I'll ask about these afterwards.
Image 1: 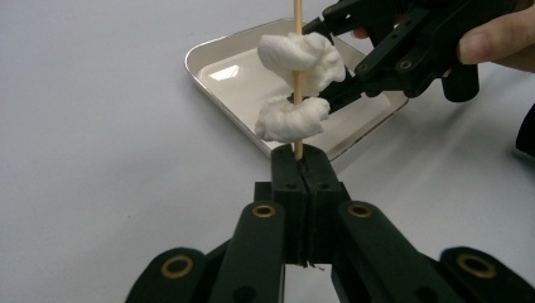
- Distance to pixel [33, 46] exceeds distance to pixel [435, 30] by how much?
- The gap is 82 mm.
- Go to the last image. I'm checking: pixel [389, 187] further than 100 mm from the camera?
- yep
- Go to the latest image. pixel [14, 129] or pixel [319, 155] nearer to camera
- It looks like pixel [319, 155] is nearer.
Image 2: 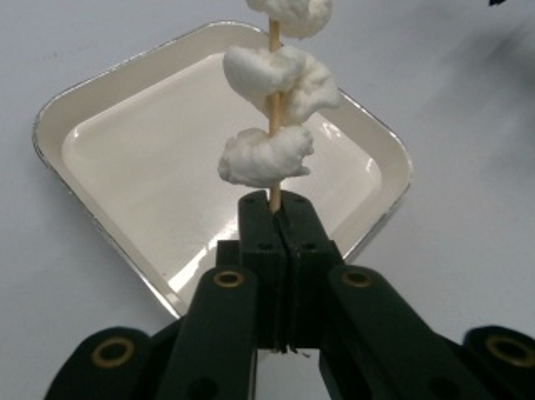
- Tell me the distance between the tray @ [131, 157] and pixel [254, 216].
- That's roughly 110 mm.
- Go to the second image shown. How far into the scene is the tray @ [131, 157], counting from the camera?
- The depth is 178 mm.
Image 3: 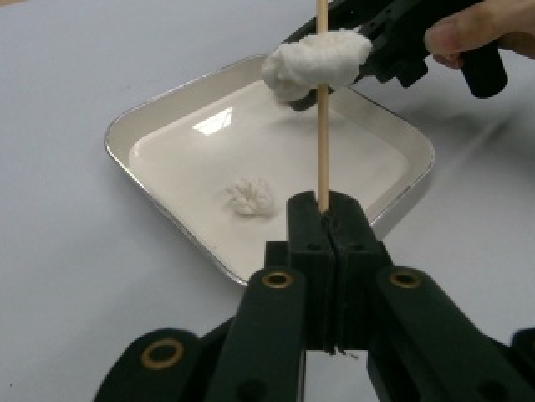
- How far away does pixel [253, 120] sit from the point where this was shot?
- It's about 245 mm away.
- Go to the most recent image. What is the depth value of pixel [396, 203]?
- Estimated at 187 mm.
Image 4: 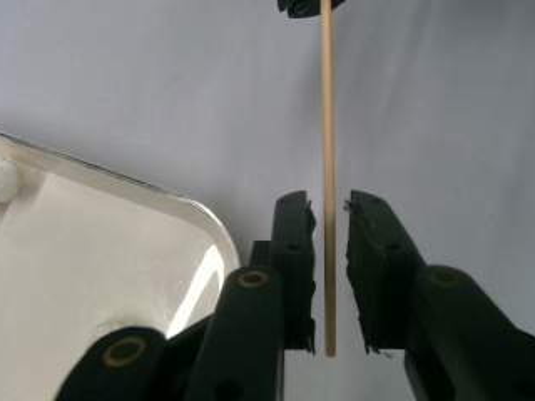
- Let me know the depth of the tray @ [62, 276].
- About 150 mm.
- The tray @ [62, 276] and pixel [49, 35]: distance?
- Close to 107 mm.
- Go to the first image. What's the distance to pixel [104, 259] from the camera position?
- Roughly 137 mm.
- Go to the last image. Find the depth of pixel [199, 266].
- Depth: 146 mm.
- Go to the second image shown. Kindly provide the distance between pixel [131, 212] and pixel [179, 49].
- About 104 mm apart.
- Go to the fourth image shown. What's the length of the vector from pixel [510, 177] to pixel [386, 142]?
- 52 mm
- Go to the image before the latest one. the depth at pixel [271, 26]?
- Around 340 mm.
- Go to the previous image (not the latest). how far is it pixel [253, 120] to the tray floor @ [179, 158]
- I'd say 58 mm.
